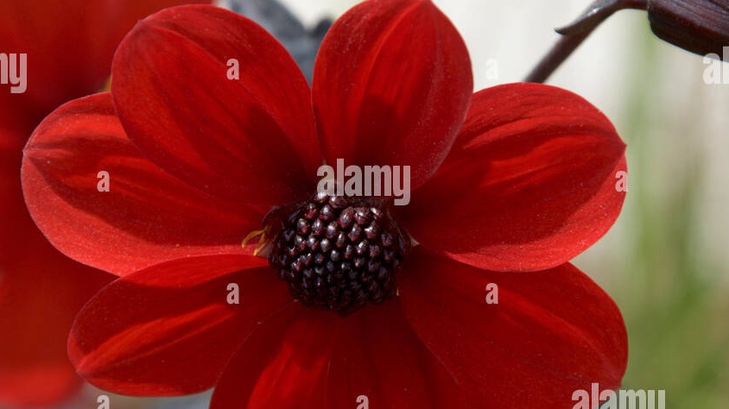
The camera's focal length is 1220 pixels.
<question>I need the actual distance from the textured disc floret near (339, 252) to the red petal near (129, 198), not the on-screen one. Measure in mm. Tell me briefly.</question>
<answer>Close to 31 mm.</answer>
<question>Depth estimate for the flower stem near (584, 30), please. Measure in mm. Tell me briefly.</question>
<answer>Roughly 167 mm from the viewpoint.</answer>
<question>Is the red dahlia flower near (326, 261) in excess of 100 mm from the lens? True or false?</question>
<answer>True</answer>
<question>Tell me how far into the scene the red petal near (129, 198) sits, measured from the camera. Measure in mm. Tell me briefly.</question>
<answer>About 170 mm from the camera.</answer>
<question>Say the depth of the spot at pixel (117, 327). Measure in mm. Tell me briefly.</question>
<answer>About 167 mm from the camera.</answer>
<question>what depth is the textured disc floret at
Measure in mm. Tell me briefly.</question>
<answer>It's roughly 166 mm from the lens.</answer>
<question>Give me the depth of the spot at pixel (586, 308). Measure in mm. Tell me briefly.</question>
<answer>Looks like 166 mm.</answer>
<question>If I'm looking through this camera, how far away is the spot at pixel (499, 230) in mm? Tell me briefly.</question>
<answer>Depth: 169 mm.</answer>
